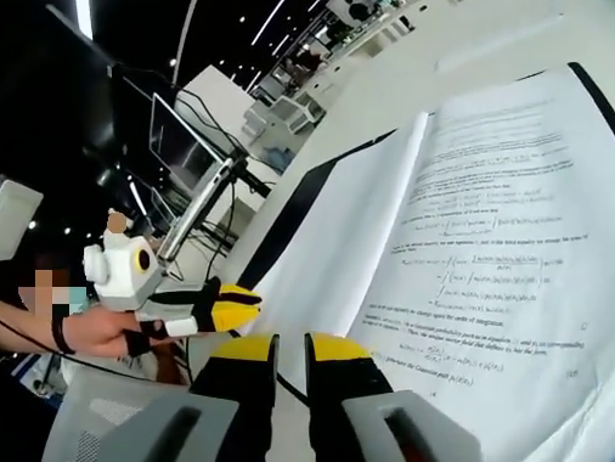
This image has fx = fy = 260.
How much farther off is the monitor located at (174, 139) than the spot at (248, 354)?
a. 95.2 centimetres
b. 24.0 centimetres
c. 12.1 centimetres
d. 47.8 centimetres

d. 47.8 centimetres

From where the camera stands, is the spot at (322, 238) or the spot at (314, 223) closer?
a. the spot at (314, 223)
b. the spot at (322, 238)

b. the spot at (322, 238)

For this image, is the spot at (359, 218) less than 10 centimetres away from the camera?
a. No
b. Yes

a. No

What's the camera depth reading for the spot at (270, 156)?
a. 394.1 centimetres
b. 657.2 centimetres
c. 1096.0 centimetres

a. 394.1 centimetres

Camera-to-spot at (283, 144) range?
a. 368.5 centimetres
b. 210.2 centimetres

a. 368.5 centimetres

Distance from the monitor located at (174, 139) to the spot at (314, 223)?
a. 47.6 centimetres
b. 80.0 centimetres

a. 47.6 centimetres

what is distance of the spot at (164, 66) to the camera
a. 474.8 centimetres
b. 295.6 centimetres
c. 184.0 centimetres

b. 295.6 centimetres

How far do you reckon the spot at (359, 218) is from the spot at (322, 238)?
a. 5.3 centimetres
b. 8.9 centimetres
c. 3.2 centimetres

a. 5.3 centimetres

